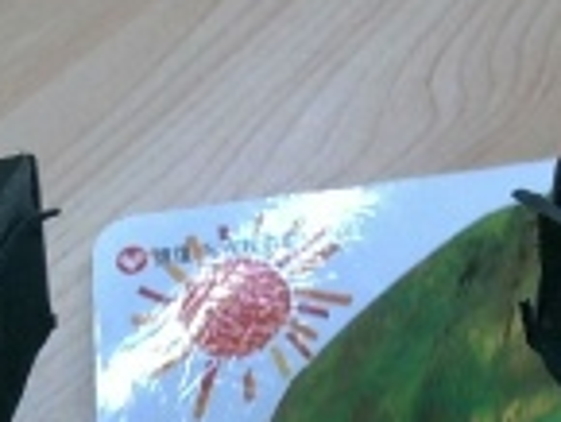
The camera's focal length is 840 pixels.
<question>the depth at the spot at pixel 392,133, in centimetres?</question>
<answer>Estimated at 20.8 centimetres.</answer>
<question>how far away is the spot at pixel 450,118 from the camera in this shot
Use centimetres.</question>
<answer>21.0 centimetres.</answer>
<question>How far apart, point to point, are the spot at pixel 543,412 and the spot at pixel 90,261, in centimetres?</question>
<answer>It comes to 10.2 centimetres.</answer>
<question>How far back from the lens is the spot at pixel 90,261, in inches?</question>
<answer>7.5 inches from the camera.</answer>
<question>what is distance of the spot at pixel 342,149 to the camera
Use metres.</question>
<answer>The spot at pixel 342,149 sits about 0.205 metres away.</answer>
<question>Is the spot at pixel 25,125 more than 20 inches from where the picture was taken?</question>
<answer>Nope</answer>
